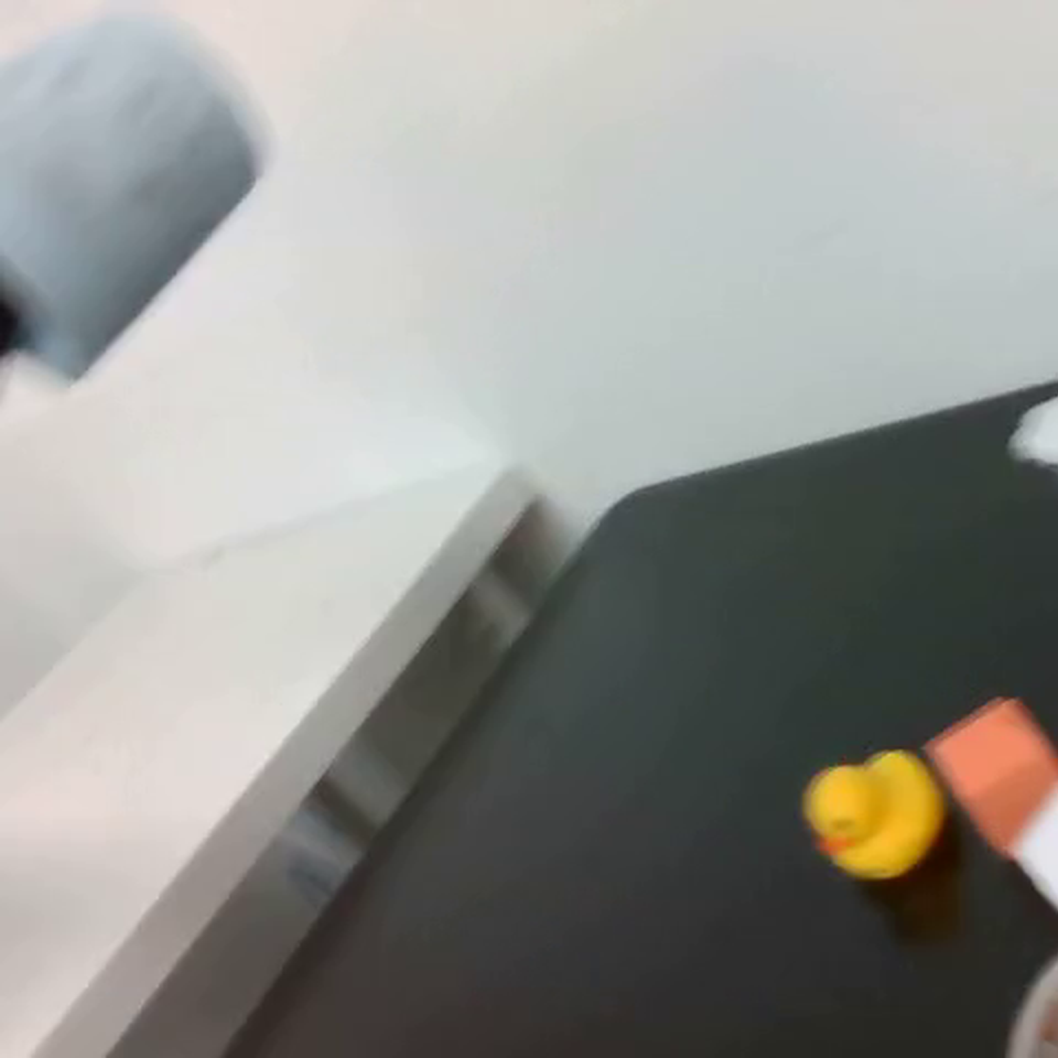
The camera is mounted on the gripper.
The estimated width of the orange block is 3.3 cm.
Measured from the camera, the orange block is 43.3 cm away.
